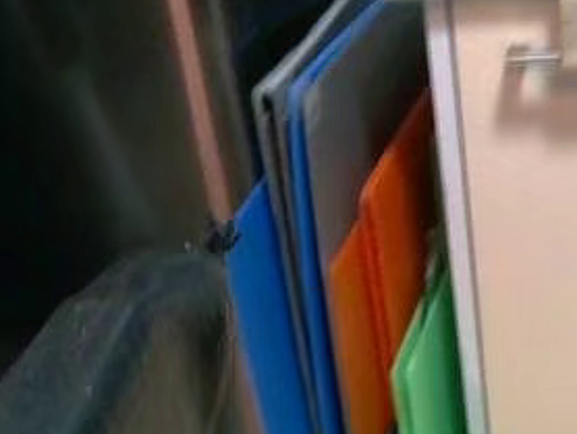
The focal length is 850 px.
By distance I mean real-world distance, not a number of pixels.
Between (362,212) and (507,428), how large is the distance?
30.5 cm

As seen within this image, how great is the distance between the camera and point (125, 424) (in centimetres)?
7.3

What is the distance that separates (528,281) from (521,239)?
0.144 feet

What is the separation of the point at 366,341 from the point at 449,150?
0.180 m

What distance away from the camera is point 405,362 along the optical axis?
2.487 ft

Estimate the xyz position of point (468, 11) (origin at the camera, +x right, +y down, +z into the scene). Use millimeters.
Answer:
(142, -163, 657)

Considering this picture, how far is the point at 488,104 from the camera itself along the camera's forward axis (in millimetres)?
693

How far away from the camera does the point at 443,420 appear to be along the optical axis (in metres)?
0.838

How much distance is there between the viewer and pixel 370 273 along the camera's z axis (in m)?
0.723

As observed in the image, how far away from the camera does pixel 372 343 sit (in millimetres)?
755

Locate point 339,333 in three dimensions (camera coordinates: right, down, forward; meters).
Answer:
(0.043, 0.094, 0.698)

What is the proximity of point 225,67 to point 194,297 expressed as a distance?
0.553 meters

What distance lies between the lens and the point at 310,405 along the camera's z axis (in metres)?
0.746

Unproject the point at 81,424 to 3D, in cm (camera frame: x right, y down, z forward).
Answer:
(-1.5, 1.6, 6.8)

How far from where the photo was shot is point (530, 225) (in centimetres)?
73.1

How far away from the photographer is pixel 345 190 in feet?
2.282
